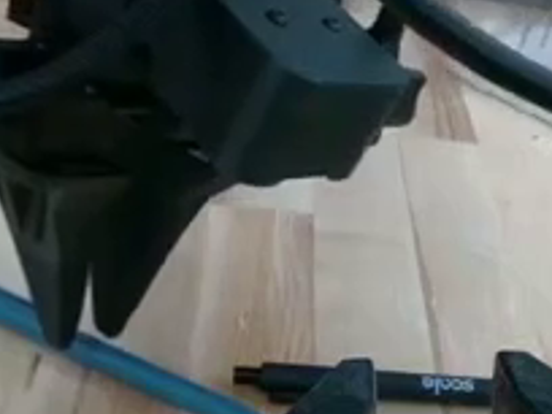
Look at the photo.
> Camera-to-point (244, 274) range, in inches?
approximately 13.7 inches
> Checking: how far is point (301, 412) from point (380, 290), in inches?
approximately 10.4 inches
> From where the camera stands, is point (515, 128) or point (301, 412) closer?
point (301, 412)
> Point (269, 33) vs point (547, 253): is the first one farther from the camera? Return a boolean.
false
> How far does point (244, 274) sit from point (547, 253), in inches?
approximately 5.4 inches
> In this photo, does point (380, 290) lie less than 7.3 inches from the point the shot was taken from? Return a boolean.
false
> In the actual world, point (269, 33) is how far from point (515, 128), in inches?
approximately 12.0 inches
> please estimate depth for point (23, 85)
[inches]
approximately 8.0 inches
